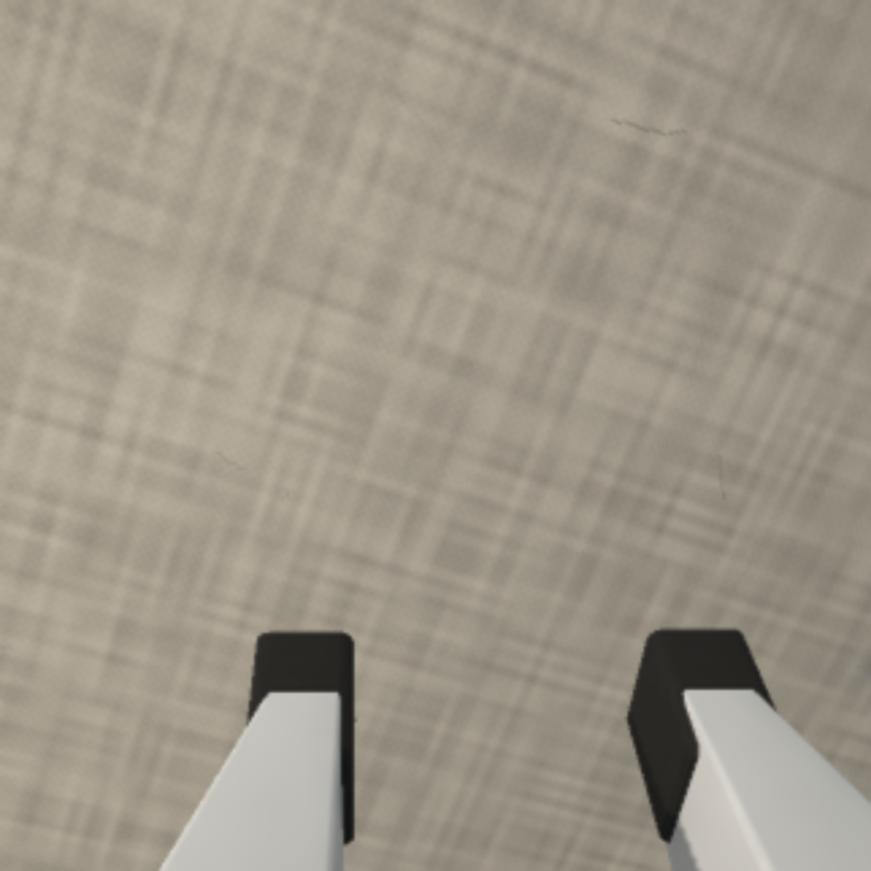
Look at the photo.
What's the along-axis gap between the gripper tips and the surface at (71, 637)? 3.9 centimeters
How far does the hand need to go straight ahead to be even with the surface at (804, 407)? 6.1 centimeters
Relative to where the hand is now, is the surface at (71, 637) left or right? left
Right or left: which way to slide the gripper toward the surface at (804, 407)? right
